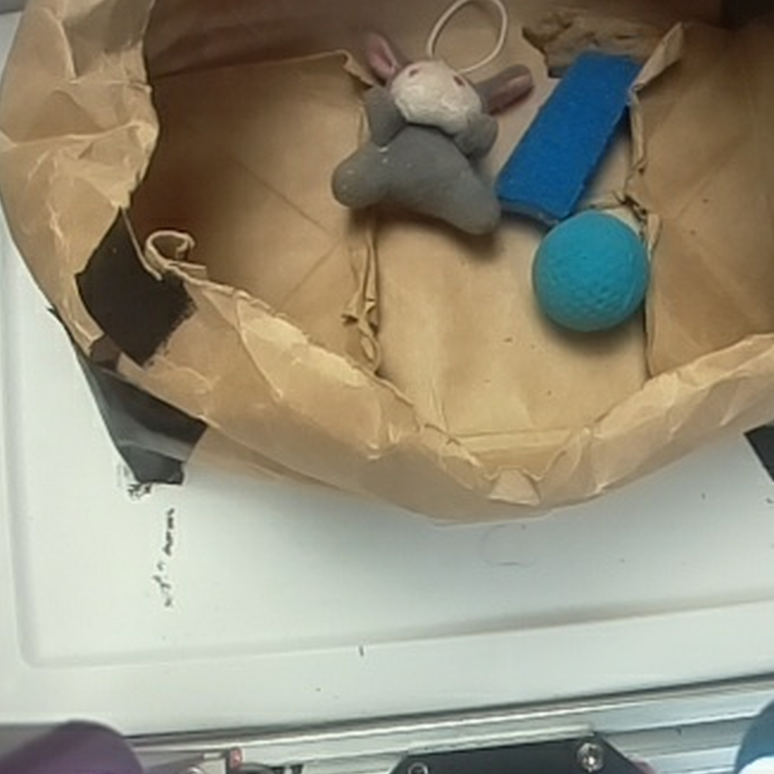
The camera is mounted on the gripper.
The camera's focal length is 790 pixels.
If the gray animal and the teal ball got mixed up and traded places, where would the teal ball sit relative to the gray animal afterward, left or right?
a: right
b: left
b
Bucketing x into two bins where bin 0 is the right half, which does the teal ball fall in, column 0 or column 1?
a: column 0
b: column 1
a
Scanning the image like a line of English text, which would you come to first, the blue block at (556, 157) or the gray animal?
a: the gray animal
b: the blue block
a
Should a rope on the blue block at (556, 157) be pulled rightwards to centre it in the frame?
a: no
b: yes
a
